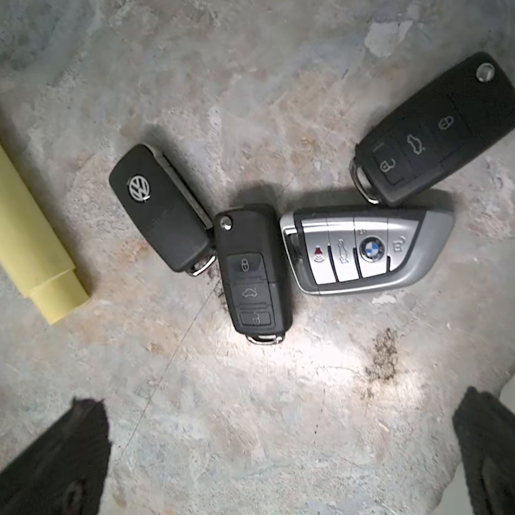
> Which direction, right or left, would a robot push the black flip key at (439, 131) to get it to the black VW key at (159, 207)?
left
> The black button key at (253, 272) is where the black VW key at (159, 207) has to end up. Which way does it move, left or right?
right
> To bring the silver key at (365, 248) to the black VW key at (159, 207), should the robot move it toward the left or the right side of the image?
left
